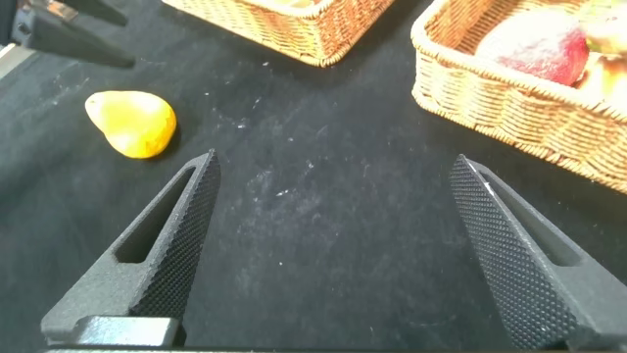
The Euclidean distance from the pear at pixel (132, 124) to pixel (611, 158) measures 39.7 cm.
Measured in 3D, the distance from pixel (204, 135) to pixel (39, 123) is 31.0 cm.
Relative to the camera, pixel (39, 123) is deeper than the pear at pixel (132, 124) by 14.5 cm.
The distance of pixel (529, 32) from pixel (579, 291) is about 20.0 cm.
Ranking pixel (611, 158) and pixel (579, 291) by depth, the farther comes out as pixel (611, 158).
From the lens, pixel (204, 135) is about 35.6 cm away.
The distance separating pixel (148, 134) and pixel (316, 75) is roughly 19.1 cm.
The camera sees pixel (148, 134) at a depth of 33.5 cm.
